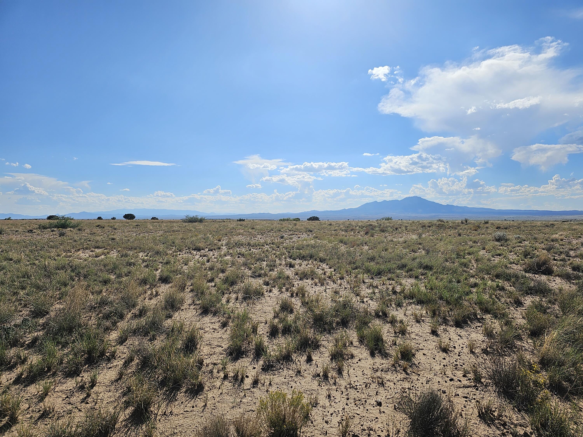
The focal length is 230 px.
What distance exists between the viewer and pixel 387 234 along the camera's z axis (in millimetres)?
24062

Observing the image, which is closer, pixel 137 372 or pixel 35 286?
pixel 137 372

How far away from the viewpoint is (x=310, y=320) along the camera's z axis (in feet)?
23.7

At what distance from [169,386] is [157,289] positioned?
5848 millimetres

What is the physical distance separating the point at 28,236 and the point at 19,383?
77.4ft

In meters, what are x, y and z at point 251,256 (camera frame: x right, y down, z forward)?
(-2.55, 2.45, 14.88)

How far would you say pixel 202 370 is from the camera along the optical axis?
5.08 metres

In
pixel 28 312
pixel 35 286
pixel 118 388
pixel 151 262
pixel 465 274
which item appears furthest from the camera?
pixel 151 262

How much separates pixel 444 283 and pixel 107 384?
11276mm

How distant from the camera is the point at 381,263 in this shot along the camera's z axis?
13.1 m

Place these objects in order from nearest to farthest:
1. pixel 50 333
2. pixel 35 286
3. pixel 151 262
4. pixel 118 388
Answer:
pixel 118 388 < pixel 50 333 < pixel 35 286 < pixel 151 262

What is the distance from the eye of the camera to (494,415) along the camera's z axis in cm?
390

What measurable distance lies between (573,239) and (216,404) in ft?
85.8

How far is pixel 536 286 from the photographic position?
29.5ft

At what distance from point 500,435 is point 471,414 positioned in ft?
1.33

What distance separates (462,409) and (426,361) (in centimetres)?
133

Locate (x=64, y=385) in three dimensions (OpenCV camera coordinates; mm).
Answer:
(-4478, 3286, 4578)

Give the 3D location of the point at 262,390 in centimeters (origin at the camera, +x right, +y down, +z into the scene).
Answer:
(-57, 336, 453)

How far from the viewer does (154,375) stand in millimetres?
4840

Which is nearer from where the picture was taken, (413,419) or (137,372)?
(413,419)

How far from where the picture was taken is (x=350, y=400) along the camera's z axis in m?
4.34

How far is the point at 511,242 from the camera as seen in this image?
57.2 ft

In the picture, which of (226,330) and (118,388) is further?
(226,330)
